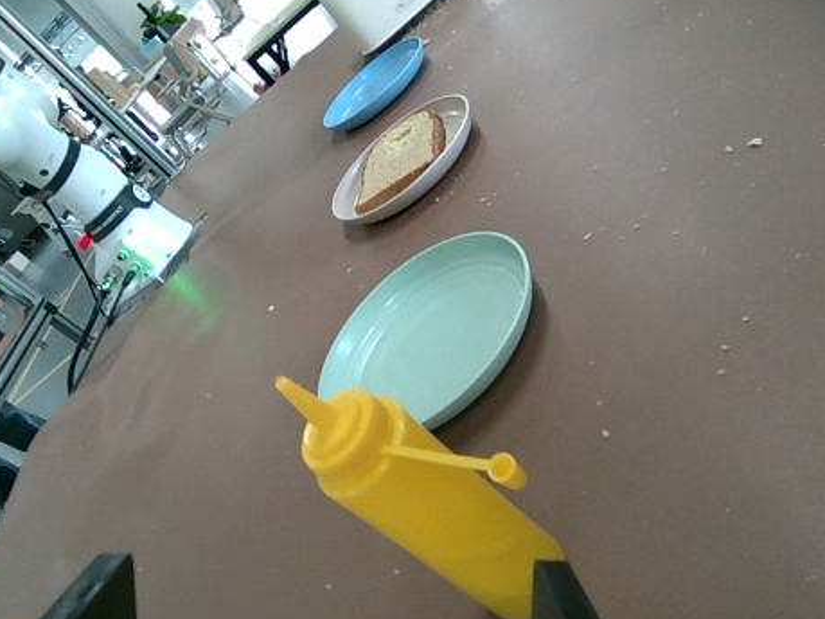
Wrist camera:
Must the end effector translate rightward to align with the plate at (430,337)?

yes

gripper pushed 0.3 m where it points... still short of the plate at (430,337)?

yes

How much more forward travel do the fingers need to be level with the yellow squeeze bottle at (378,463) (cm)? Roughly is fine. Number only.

10

